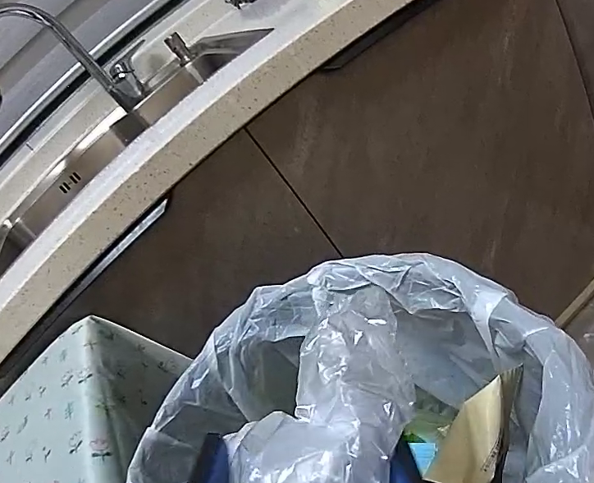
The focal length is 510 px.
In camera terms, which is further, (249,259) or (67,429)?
(249,259)

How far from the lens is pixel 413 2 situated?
551 mm

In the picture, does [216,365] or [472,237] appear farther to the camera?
[472,237]

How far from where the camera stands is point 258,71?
0.510 metres

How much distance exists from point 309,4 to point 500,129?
315 mm

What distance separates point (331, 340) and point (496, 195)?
649mm

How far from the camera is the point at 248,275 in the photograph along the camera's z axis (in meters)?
0.603

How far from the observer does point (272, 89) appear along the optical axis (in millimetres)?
522

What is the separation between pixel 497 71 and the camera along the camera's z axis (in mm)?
642

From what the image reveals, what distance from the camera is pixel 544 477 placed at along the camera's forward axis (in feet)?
0.475

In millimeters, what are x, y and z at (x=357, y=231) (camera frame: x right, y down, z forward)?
(76, -14, 642)

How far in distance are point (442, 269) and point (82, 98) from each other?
3.106 feet

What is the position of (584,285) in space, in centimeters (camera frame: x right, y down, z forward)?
(58.2, 7.0, 91.4)

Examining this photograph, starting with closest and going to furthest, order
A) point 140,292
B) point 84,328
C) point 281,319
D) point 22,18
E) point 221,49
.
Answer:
1. point 281,319
2. point 84,328
3. point 140,292
4. point 221,49
5. point 22,18

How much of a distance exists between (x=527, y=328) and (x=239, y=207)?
413 mm

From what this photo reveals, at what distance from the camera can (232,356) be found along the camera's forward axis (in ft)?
0.990

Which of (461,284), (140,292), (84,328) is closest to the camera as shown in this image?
(461,284)

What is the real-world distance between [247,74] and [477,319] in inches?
14.99

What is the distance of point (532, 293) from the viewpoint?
2.761 feet

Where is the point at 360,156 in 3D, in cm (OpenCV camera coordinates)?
(7.6, -10.3, 60.7)

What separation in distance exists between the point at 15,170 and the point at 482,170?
0.882 meters

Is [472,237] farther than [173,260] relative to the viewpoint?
Yes

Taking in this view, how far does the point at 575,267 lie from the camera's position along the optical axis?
877 mm
